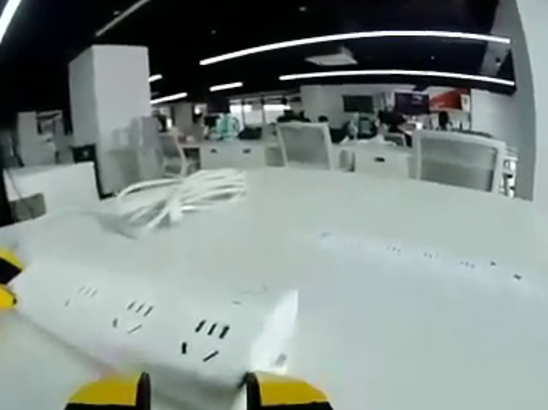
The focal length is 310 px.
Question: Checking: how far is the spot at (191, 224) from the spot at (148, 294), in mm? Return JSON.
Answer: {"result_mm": 230}

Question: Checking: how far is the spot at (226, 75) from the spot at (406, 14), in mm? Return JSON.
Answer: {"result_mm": 3186}

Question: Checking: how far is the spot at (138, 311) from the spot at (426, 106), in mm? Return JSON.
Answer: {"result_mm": 5342}

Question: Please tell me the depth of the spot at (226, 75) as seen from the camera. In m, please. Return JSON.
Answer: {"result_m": 5.072}

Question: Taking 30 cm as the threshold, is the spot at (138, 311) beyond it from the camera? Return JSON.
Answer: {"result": false}

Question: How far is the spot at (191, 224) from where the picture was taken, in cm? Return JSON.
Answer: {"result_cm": 39.3}

